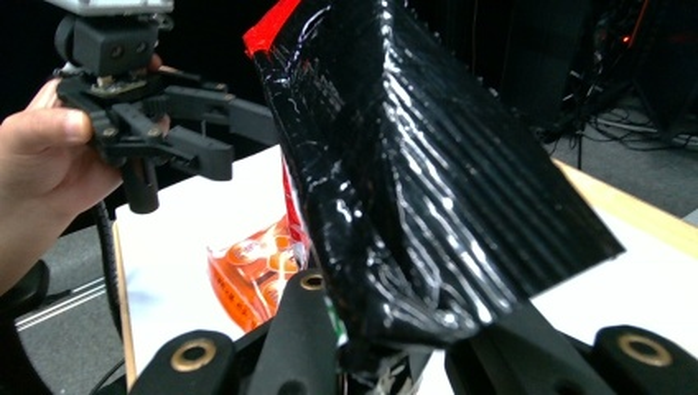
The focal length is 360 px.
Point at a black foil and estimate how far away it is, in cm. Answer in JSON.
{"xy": [451, 223], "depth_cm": 5.3}
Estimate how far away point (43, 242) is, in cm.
28.9
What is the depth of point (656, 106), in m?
1.56
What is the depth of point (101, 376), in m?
1.04
